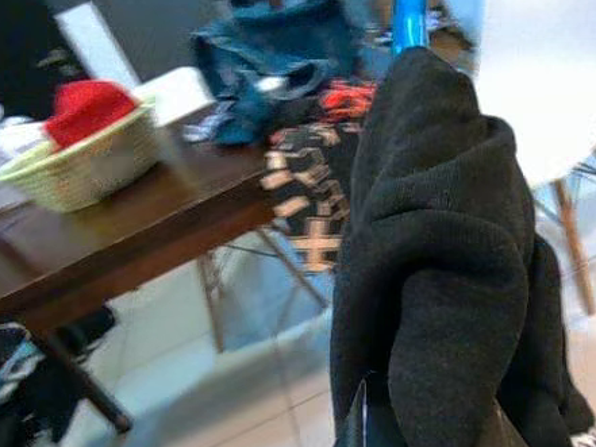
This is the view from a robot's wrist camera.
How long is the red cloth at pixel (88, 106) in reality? About 12.9 cm
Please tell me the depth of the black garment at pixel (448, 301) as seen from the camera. About 8.6 cm
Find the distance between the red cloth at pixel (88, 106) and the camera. About 83.7 cm
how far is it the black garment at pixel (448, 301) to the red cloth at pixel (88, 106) About 92.6 cm
